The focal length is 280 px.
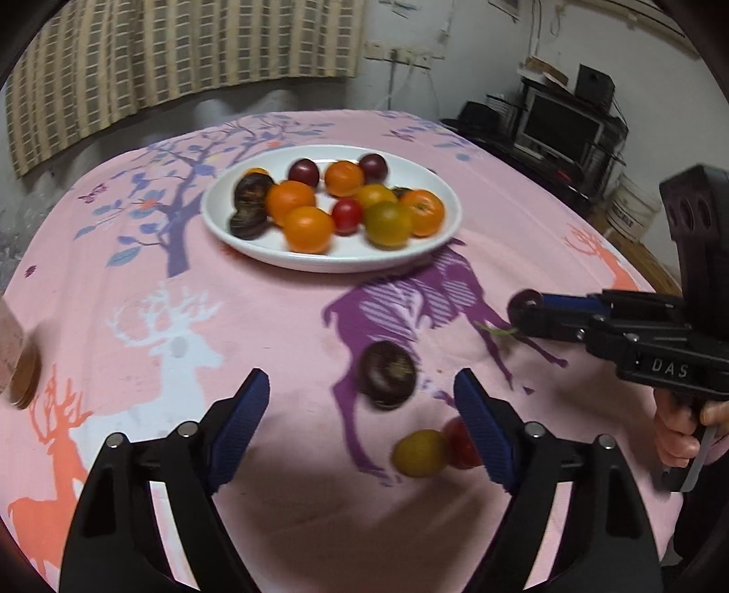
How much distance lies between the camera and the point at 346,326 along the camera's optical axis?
184 mm

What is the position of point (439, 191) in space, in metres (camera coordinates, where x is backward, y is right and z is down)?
(-0.290, 0.089, -0.122)

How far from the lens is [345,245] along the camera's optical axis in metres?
0.233

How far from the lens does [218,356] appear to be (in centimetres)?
16.1

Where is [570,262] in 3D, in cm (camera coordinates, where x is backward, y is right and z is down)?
(-26.7, 25.3, -4.5)

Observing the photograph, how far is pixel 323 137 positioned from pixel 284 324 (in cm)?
41.9

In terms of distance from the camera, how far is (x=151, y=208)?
27.0 centimetres

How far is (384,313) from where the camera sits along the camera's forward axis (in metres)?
0.195

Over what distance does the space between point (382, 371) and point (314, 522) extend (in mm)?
87

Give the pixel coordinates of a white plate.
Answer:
(273,250)

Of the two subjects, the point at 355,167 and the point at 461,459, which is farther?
the point at 355,167

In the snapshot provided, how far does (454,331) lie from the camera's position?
0.630 feet

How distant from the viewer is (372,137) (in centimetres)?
48.1

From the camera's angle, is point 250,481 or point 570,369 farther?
point 570,369

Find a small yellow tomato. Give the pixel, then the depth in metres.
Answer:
[419, 454], 0.116 metres

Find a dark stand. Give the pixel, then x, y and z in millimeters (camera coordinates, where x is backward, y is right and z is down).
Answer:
[545, 169], at (-819, 712, -504)

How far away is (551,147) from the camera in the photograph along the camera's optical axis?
1.036m

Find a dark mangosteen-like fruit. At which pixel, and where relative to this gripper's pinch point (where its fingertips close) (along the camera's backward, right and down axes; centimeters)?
[387, 381], offset (-0.7, 1.4, 0.6)

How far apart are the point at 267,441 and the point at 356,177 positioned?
258mm

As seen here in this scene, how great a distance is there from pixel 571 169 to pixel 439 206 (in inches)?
40.38

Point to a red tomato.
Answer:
(458, 440)
